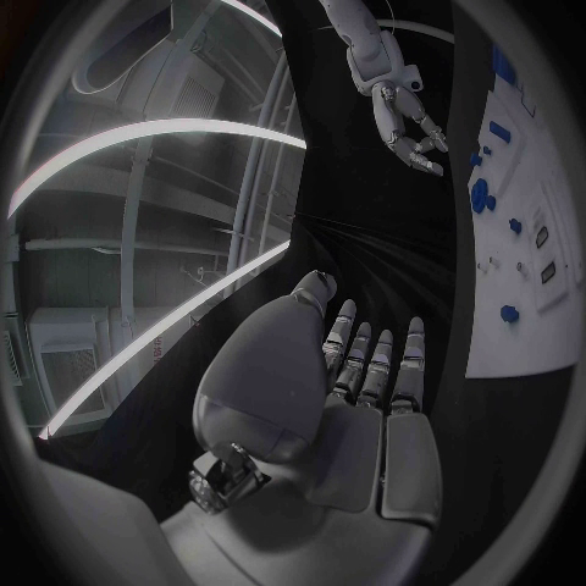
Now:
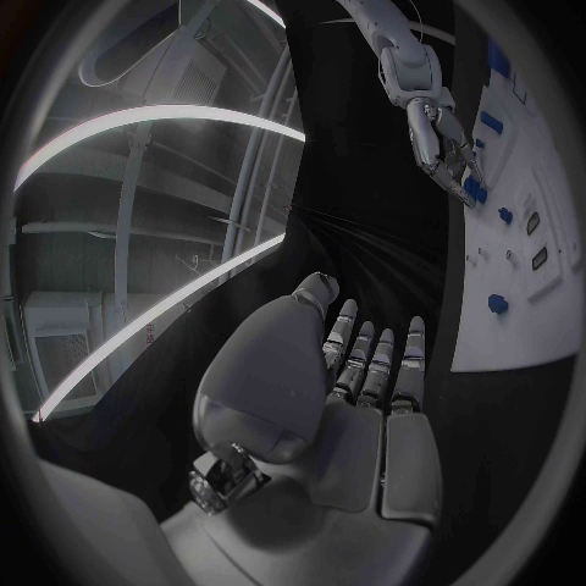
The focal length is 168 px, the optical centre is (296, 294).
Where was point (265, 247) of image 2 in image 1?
[270, 255]
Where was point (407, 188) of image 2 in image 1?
[409, 189]
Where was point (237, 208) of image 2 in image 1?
[240, 218]
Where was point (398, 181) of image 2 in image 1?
[401, 182]
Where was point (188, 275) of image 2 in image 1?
[194, 287]
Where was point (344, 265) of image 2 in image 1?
[351, 271]
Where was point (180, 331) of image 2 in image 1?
[188, 345]
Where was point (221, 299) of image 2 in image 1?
[229, 312]
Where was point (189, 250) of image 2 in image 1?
[194, 262]
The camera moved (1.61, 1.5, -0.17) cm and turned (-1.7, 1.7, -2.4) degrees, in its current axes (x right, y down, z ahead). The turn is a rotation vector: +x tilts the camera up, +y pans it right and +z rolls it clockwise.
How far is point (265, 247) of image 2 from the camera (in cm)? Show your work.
In image 1: (270, 255)
Lens distortion: too large to triangulate
Estimated depth: about 241.6 cm
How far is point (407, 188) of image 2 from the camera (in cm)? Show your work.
In image 1: (409, 189)
Lens distortion: too large to triangulate
Estimated depth: about 102.7 cm
